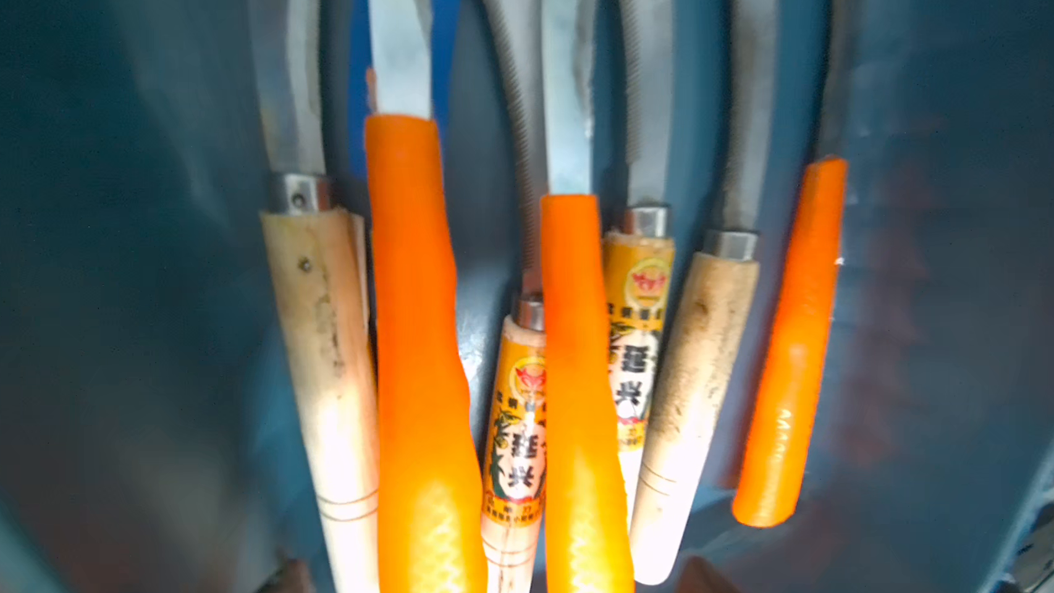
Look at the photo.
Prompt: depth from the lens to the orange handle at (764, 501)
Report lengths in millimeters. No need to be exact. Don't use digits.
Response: One hundred eighty-six millimetres

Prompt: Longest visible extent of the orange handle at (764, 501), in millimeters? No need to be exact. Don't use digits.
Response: One hundred forty-five millimetres

